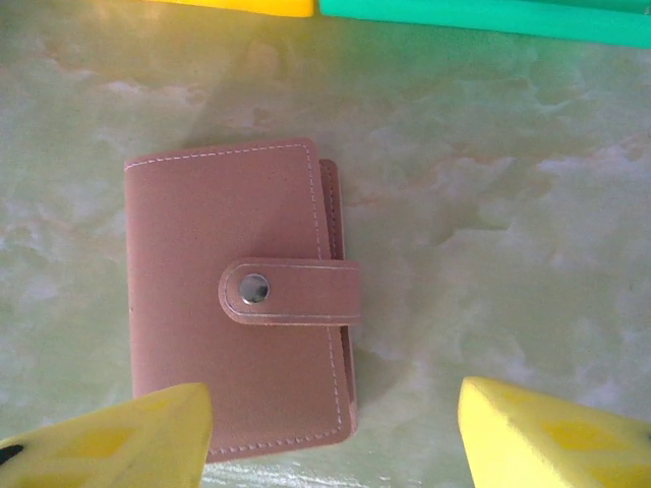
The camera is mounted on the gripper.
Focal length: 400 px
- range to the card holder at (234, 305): 0.13 meters
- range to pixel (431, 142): 0.16 meters
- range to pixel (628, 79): 0.16 meters
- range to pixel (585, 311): 0.15 meters
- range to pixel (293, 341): 0.13 meters
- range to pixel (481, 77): 0.16 meters
